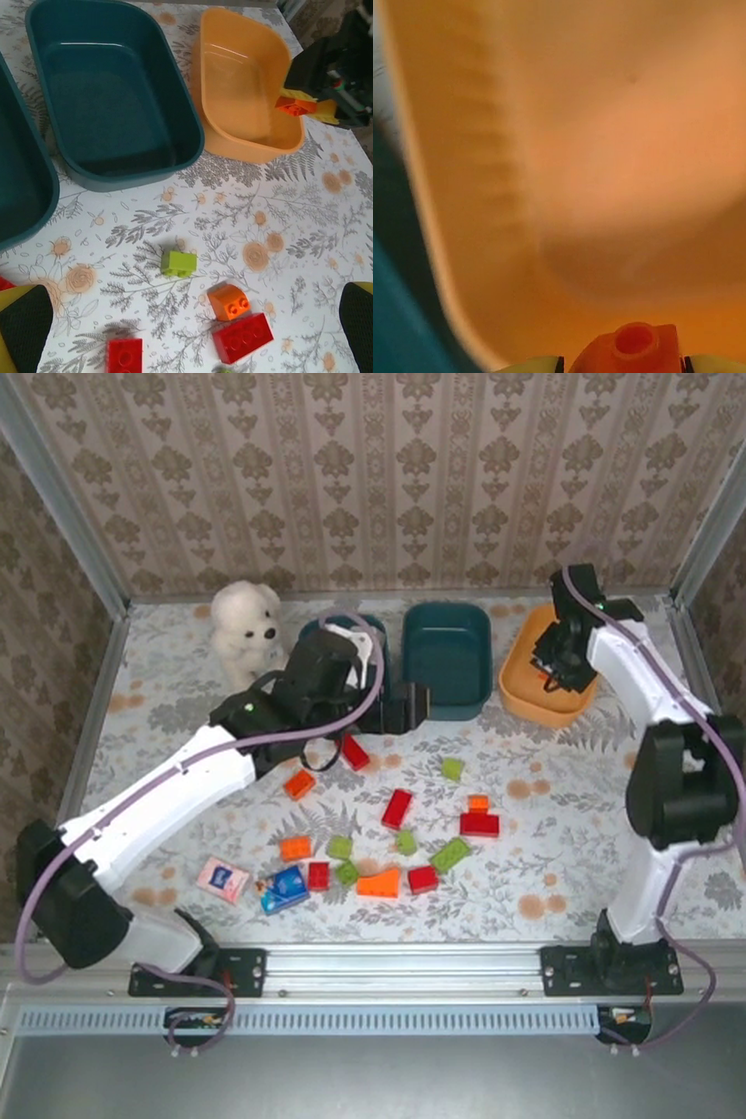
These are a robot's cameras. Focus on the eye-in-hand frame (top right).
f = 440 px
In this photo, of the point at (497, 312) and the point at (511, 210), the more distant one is the point at (511, 210).
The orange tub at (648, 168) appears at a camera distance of 21 centimetres.
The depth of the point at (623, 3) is 21 centimetres.
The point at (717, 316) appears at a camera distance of 19 centimetres.
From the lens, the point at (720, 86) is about 19 centimetres away.
